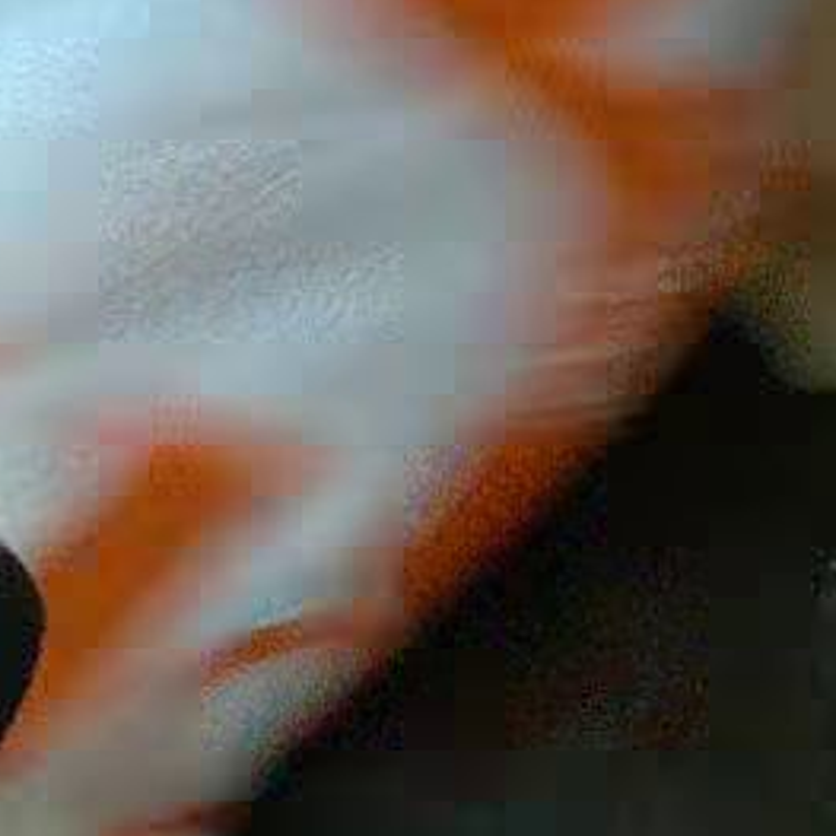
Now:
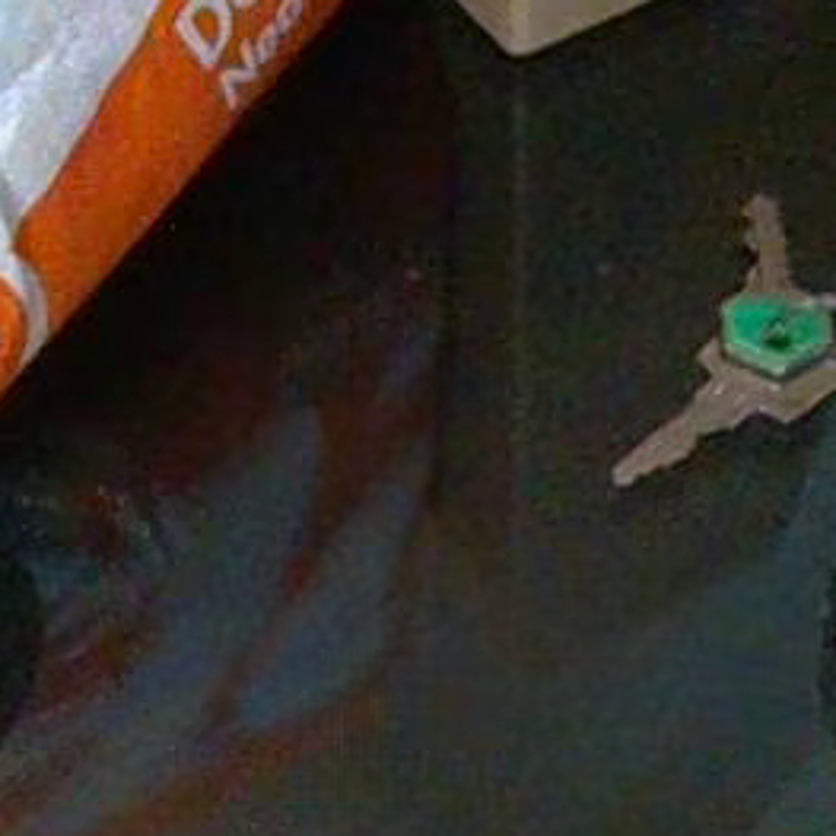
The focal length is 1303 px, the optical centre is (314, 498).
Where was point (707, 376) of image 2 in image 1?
out of view
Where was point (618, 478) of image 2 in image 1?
out of view
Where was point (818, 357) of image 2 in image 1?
out of view
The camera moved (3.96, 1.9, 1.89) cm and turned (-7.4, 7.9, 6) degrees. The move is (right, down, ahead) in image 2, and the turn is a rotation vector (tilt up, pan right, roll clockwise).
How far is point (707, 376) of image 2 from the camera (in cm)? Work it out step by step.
Match in image 1: out of view, so can't triangulate
Estimated depth ~ 26.7 cm
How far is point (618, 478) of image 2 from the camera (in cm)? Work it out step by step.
Match in image 1: out of view, so can't triangulate
Estimated depth ~ 25.8 cm
